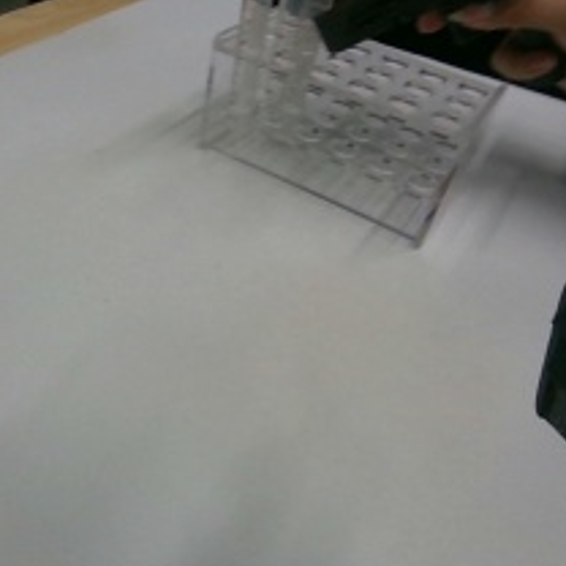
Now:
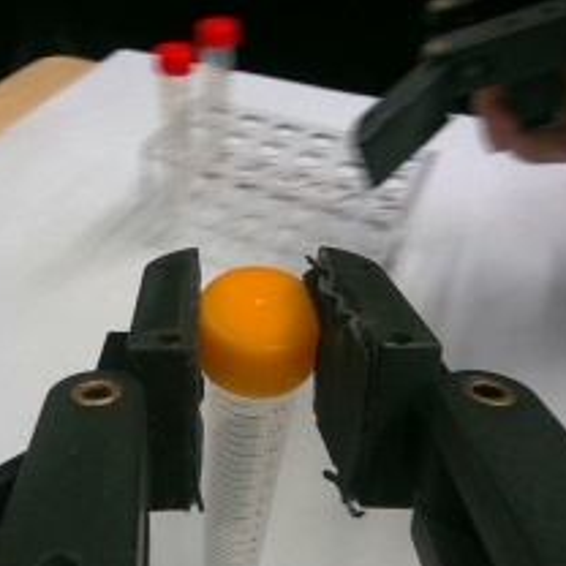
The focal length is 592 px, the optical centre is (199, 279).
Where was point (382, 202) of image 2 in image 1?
[452, 119]
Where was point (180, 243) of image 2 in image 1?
[236, 148]
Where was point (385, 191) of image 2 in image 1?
[455, 111]
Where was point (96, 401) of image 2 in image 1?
on the gripper
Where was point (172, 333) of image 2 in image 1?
on the gripper
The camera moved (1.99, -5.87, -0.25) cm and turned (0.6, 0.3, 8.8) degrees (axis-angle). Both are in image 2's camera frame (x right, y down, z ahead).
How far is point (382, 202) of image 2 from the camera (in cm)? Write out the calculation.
In image 1: (452, 119)
Lens distortion: small
Without the rotation = (452, 119) rotated by (-0.6, -0.3, -8.8) degrees = (421, 90)
Shift in y = 90 - 202 = -112 px
Pixels from centre = 90 - 279 = -189 px
Depth = (focal length · move down - pixels from centre · move ahead) / shift = (592 · (-5.87) - (-189) · (-0.25)) / (-112) = (-3475.04 - 47.25) / (-112) = -3522.29 / (-112) = 31.4 cm
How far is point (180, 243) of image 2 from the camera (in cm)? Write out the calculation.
In image 1: (236, 148)
Lens distortion: small
Without the rotation = (236, 148) rotated by (-0.6, -0.3, -8.8) degrees = (213, 151)
Shift in y = 151 - 243 = -92 px
Pixels from centre = 151 - 279 = -128 px
Depth = (focal length · move down - pixels from centre · move ahead) / shift = (592 · (-5.87) - (-128) · (-0.25)) / (-92) = (-3475.04 - 32) / (-92) = -3507.04 / (-92) = 38.1 cm
